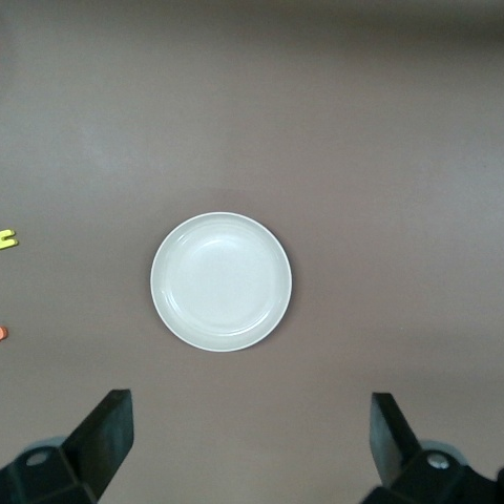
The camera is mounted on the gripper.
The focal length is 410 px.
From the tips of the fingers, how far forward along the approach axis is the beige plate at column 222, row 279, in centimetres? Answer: 43.1 centimetres
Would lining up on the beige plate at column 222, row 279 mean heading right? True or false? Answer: False
